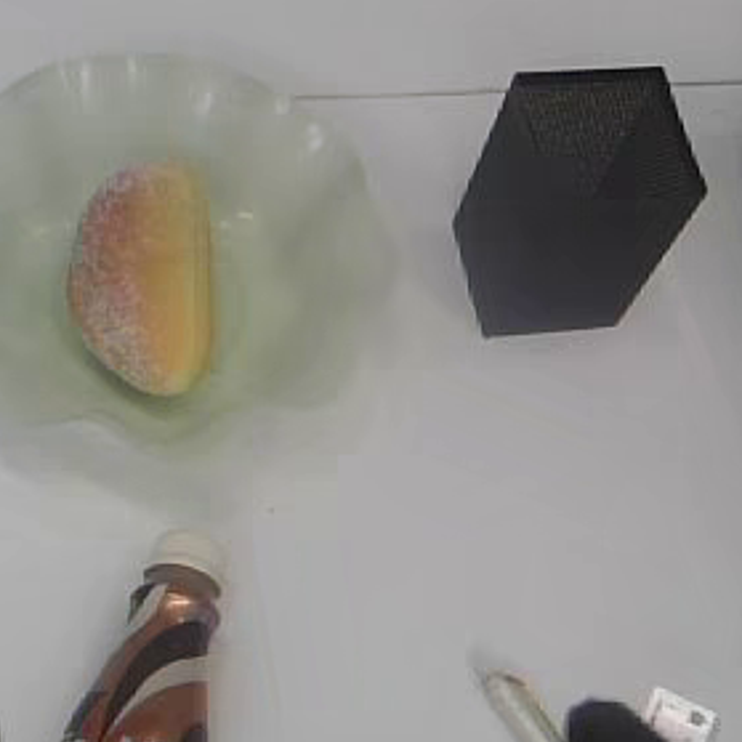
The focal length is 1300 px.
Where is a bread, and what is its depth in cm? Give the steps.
Pixel: (142, 238)
Edge pixels: (139, 166), (139, 389)
Size in pixels = 389 - 166 = 223 px
Actual size ≈ 10.4 cm
Distance from the camera = focal length * actual size / size in pixels = 1300 * 10.4 / 223 = 60.6 cm
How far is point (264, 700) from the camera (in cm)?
55.2
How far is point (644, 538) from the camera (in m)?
0.607
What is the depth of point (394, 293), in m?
0.655
